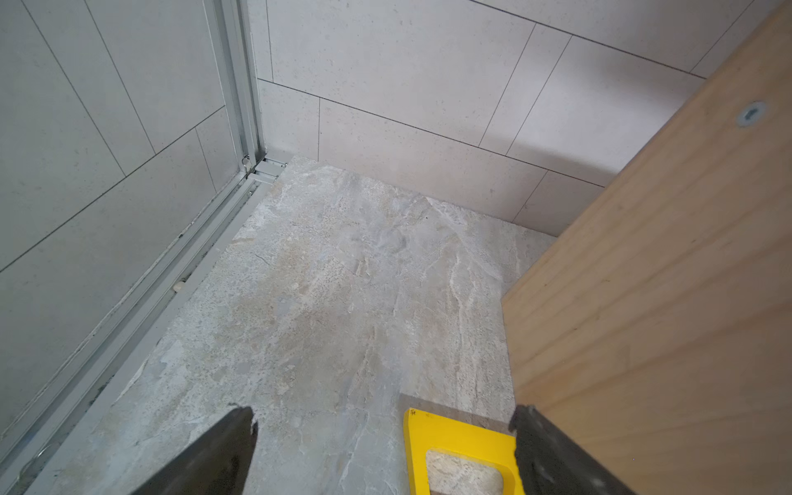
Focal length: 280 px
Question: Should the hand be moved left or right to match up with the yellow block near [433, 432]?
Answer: right

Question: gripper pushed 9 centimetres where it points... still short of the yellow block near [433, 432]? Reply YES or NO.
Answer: NO

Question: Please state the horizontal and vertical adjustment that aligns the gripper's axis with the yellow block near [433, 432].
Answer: 3.6 centimetres right; 10.8 centimetres down

